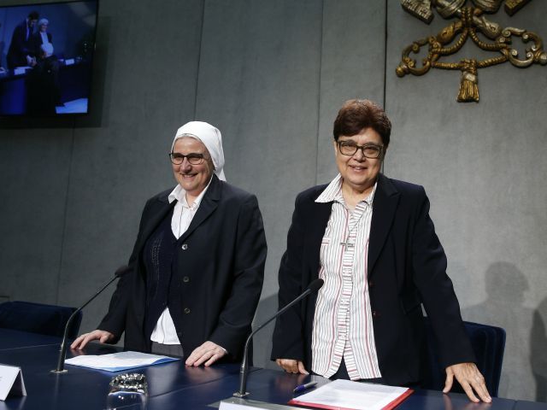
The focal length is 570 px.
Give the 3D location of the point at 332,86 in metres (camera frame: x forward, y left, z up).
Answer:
(3.63, -0.37, 0.75)

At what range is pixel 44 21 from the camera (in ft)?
13.8

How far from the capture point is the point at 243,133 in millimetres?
3825

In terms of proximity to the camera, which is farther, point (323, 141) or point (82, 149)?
point (82, 149)

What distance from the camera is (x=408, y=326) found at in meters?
1.66

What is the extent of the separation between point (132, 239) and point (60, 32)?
1.61 m

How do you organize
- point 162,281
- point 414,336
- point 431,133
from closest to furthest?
point 414,336 < point 162,281 < point 431,133

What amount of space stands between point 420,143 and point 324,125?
0.61m

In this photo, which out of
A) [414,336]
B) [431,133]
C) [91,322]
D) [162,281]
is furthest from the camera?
[91,322]

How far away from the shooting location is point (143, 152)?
13.4 feet

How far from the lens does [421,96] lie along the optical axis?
3462 millimetres

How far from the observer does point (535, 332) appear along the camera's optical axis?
3.10m

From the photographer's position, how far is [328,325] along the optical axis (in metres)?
1.69

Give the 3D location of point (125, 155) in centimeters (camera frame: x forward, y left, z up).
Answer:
(413, 107, 35)

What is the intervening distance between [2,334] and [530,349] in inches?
103

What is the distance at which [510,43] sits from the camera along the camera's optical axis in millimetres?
3318

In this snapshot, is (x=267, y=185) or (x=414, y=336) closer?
(x=414, y=336)

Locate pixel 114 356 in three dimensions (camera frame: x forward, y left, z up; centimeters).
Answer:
(178, 49, -47)

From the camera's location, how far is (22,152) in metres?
4.45

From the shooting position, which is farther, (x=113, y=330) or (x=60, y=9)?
(x=60, y=9)

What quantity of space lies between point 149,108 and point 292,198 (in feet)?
4.21

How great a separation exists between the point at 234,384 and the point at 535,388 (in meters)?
2.25

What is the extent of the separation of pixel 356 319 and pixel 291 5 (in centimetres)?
275
